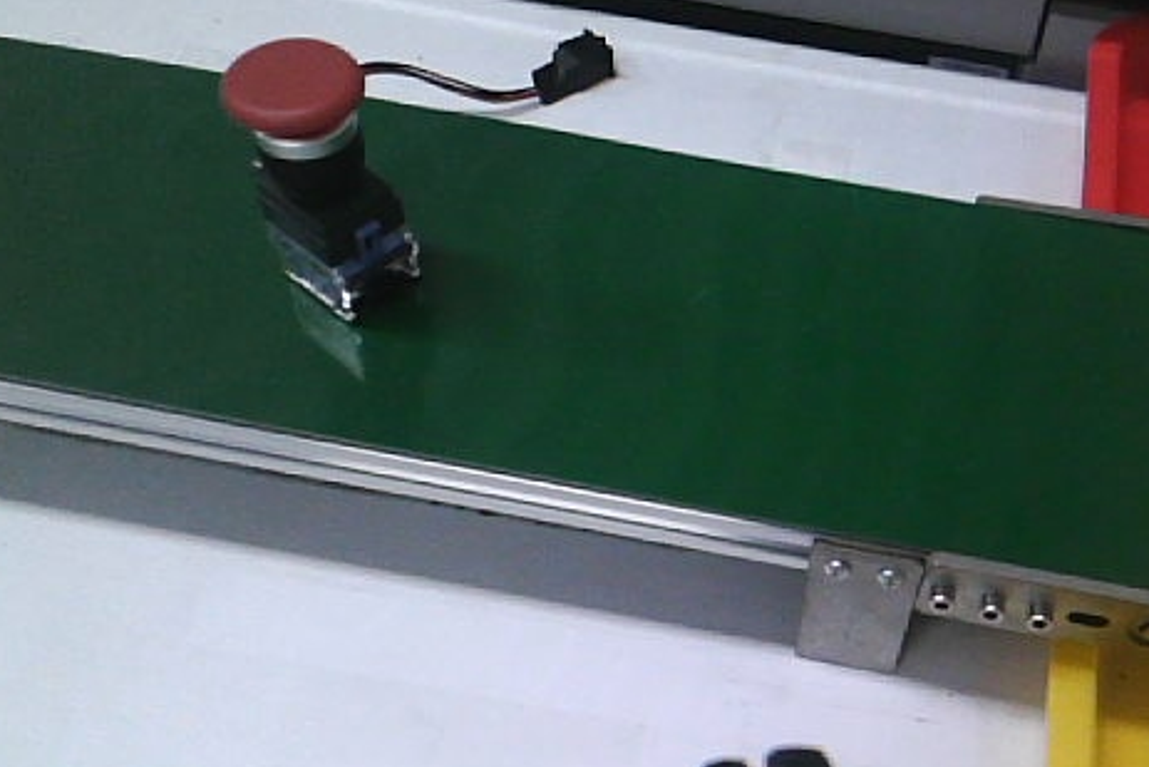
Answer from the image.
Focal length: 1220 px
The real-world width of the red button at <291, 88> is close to 3.7 cm.
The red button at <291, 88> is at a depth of 33.2 cm.
